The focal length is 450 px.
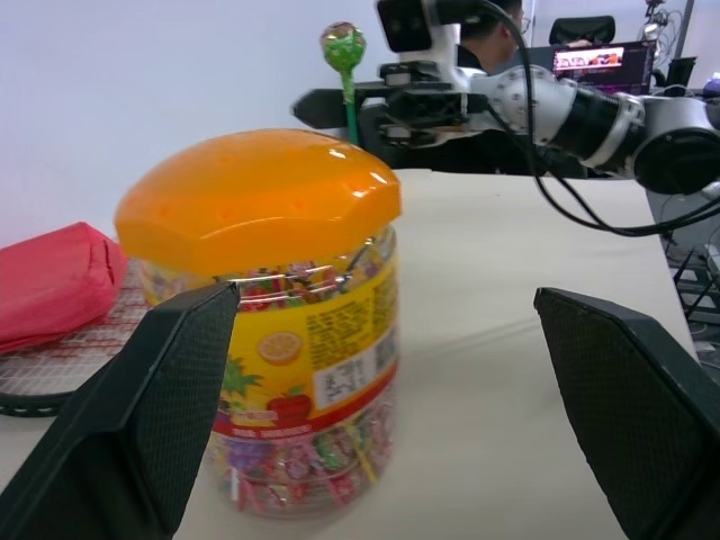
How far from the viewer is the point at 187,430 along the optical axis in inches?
2.79

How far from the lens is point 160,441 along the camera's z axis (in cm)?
6.3

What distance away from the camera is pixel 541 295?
104 millimetres

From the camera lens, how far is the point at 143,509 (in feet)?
0.202

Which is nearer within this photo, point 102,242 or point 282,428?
point 282,428

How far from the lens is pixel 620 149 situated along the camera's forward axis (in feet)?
1.134

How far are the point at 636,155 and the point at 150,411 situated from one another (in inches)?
15.38

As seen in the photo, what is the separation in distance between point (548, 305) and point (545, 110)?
0.967ft

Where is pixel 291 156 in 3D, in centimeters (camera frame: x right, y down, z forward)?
(-2.9, -4.9, 19.0)

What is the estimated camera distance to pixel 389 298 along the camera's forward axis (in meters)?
0.211

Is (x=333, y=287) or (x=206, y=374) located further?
(x=333, y=287)

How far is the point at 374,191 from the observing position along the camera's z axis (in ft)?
0.609

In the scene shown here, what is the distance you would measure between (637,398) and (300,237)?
125mm

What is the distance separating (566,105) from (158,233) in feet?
1.028

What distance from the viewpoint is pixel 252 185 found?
0.575ft

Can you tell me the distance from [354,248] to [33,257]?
56.2 centimetres

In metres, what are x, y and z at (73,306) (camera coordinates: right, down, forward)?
(-0.279, 0.034, 0.427)

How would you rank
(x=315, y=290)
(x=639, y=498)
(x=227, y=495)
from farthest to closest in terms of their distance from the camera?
(x=227, y=495) > (x=315, y=290) > (x=639, y=498)

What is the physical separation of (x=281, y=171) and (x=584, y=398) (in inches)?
5.51

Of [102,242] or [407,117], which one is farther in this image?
[102,242]

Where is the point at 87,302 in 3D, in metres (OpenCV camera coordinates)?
(-0.268, 0.030, 0.431)

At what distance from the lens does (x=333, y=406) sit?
0.698 ft

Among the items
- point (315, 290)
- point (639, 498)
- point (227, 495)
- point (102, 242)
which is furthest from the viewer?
point (102, 242)
